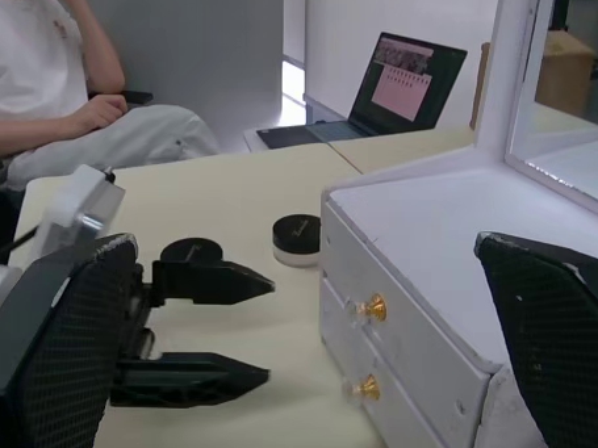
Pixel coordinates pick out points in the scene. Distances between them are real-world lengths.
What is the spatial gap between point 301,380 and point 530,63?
237mm

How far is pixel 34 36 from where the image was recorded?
1032mm

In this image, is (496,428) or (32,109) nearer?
(496,428)

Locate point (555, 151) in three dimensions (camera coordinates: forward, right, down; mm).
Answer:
(326, 158, -45)

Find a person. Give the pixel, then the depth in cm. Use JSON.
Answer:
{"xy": [15, 63], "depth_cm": 100.2}

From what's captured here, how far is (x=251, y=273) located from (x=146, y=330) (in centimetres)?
7.7

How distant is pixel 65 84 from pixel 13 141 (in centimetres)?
20.1

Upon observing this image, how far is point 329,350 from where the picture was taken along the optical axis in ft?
1.148

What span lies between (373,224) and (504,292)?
175 mm

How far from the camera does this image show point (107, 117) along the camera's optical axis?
1075 mm

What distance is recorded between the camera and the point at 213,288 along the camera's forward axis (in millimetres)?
341

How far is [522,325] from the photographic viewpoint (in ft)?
0.305

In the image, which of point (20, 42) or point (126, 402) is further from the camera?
point (20, 42)

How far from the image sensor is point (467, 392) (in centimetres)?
20.8

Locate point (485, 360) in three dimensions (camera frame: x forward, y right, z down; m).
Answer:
(0.194, 0.068, 0.050)

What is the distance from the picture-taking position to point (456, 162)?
33.4cm

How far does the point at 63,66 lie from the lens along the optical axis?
109.1cm

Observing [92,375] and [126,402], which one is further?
[126,402]
